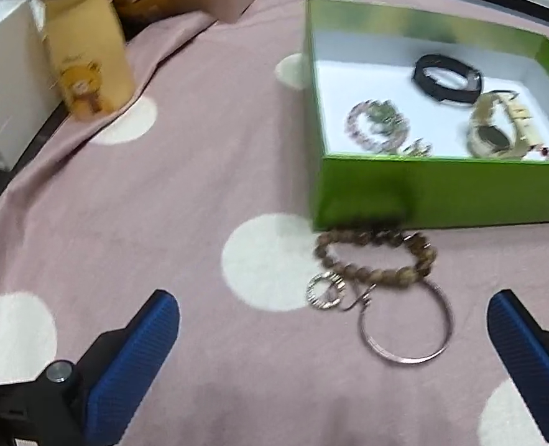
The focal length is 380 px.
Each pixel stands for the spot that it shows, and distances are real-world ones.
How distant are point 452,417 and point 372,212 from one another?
137mm

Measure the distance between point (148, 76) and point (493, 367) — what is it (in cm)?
37.1

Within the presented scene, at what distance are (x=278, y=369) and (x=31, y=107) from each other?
301mm

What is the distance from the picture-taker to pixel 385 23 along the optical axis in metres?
0.319

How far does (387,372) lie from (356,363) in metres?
0.018

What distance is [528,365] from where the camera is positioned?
0.243ft

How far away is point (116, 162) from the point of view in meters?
0.282

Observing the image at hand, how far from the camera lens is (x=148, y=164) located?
0.927 ft

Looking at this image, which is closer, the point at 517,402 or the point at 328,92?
the point at 517,402

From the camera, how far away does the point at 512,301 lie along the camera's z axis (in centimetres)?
9.1

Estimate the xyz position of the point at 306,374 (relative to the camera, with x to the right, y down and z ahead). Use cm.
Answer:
(1.5, 8.5, 20.2)

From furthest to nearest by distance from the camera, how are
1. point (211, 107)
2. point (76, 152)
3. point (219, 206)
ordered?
1. point (211, 107)
2. point (76, 152)
3. point (219, 206)

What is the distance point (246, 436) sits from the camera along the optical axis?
7.15 inches

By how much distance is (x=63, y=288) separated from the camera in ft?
0.735

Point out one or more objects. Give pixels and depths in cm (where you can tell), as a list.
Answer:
- small silver ring (327, 290)
- brown wooden bead bracelet (375, 256)
- black band (447, 79)
- cream watch (497, 129): 29.1 cm
- pinkish bead bracelet (378, 125)
- silver bangle (406, 325)

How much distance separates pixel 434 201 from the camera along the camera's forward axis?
0.737 feet

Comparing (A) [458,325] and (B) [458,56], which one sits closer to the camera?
(A) [458,325]

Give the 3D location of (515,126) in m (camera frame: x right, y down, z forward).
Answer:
(0.182, -0.071, 0.242)
